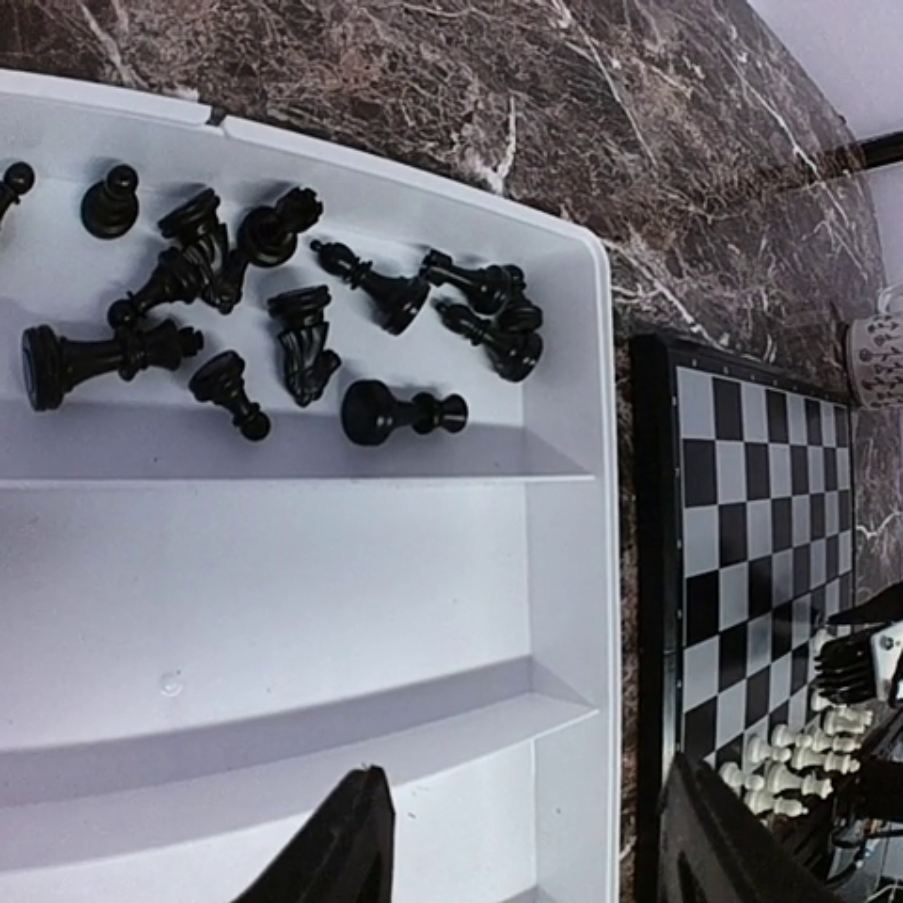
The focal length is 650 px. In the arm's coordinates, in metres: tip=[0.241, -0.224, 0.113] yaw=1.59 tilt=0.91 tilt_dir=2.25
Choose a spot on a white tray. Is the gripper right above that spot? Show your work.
White tray: at (189, 621)
Spot straight below the gripper: (273, 677)
Error right in the image ~ -0.024 m
Error up in the image ~ 0.017 m
Image right, in the arm's axes = (cos(yaw), sin(yaw)) = (cos(1.59), sin(1.59)) = (-0.019, 1.000)
Image up, in the arm's axes = (-sin(yaw), cos(yaw)) = (-1.000, -0.019)
Move = error right * image right + error up * image up = -0.024 * (-0.019, 1.000) + 0.017 * (-1.000, -0.019) = (-0.017, -0.024) m
Target = tip + move = (0.241, -0.224) + (-0.017, -0.024) = (0.224, -0.248) m
Length of the move = sqrt((-0.017)**2 + (-0.024)**2) = 0.029 m
Lined up (within 0.02 m)? 0.029 >= 0.02, so no
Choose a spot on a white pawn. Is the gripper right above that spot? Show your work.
White pawn: at (791, 807)
Spot straight below the gripper: (273, 677)
Error right in the image ~ 0.265 m
Error up in the image ~ -0.129 m
Image right, in the arm's axes = (cos(yaw), sin(yaw)) = (cos(1.59), sin(1.59)) = (-0.019, 1.000)
Image up, in the arm's axes = (-sin(yaw), cos(yaw)) = (-1.000, -0.019)
Move = error right * image right + error up * image up = 0.265 * (-0.019, 1.000) + (-0.129) * (-1.000, -0.019) = (0.124, 0.267) m
Target = tip + move = (0.241, -0.224) + (0.124, 0.267) = (0.365, 0.043) m
Length of the move = sqrt(0.124**2 + 0.267**2) = 0.294 m
Lined up (within 0.02 m)? 0.294 >= 0.02, so no
